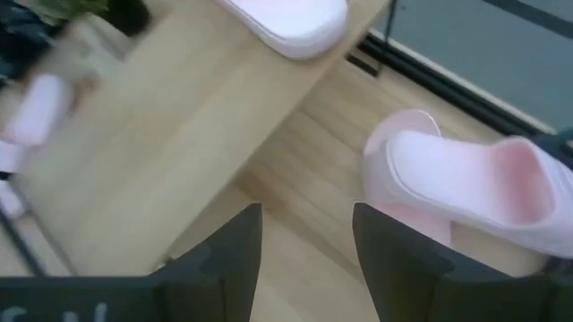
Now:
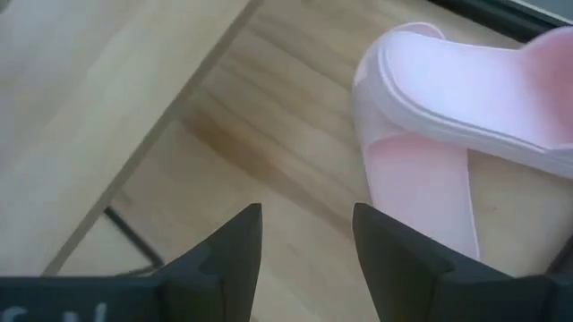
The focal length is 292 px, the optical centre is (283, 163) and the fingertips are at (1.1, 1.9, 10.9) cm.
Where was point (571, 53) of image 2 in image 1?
[524, 157]
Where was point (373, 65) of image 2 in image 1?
[382, 153]
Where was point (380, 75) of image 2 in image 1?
[388, 165]
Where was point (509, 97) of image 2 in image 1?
[480, 185]
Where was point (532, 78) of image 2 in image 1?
[497, 170]
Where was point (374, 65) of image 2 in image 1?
[385, 156]
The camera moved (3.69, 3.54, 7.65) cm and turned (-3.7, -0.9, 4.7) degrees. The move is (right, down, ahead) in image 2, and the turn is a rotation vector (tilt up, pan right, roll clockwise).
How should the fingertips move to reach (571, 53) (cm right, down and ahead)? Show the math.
Match in image 1: (524, 157)
Lens distortion: small
Corrected for the turn = (524, 157) rotated by (3.7, 0.9, -4.7) degrees = (531, 118)
Parallax in y = 118 − 53 = 65 px
Pixels from centre = 118 − 163 = -45 px
Depth = (focal length × move down − pixels from centre × move ahead) / parallax = (292 × 3.54 − (-45) × 7.65) / 65 = (1033.68 − (-344.25)) / 65 = 1377.93 / 65 = 21.2 cm
Right of the camera ≈ 21.1 cm
Down from the camera ≈ -8.0 cm
From the fingertips = (right, down, depth) − fingertips = (21.1, -8.0, 21.2) − (1.1, 1.9, 10.9) = (20.0, -9.9, 10.3) cm
Would closing now pinch that exact spot? no
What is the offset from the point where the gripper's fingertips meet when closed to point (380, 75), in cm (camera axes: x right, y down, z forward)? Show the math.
Match in image 1: (388, 165)
Lens distortion: small
Corrected for the turn = (388, 165) rotated by (3.7, 0.9, -4.7) degrees = (393, 137)
Parallax in y = 137 − 75 = 62 px
Pixels from centre = 137 − 163 = -26 px
Depth = (focal length × move down − pixels from centre × move ahead) / parallax = (292 × 3.54 − (-26) × 7.65) / 62 = (1033.68 − (-198.9)) / 62 = 1232.58 / 62 = 19.9 cm
Right of the camera = (x − centre x) × depth / focal length = (380 − 283) × 19.9 / 292 = 6.6 cm
Down from the camera = (y − centre y) × depth / focal length = (75 − 163) × 19.9 / 292 = -6.0 cm
From the fingertips = (right, down, depth) − fingertips = (6.6, -6.0, 19.9) − (1.1, 1.9, 10.9) = (5.5, -7.9, 9.0) cm
Would closing now pinch that exact spot? no
